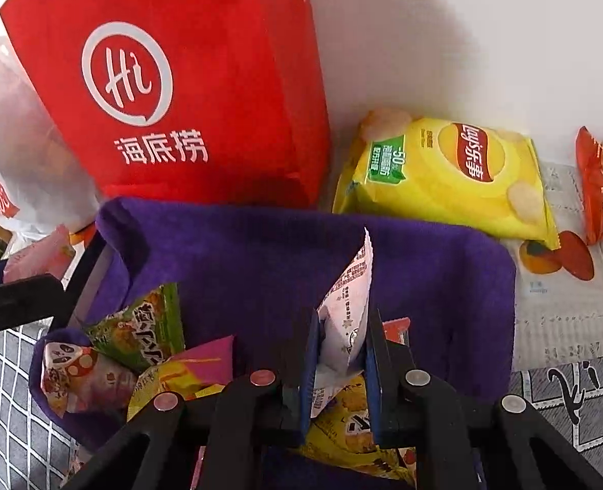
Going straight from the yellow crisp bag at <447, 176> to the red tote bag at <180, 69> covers 197 millimeters.
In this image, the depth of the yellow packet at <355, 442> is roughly 114 millimeters.
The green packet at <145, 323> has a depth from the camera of 189 millimeters.
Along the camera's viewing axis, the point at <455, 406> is 64 millimeters out.
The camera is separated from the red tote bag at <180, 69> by 155 millimeters.
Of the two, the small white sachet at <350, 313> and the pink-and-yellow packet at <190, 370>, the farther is the pink-and-yellow packet.
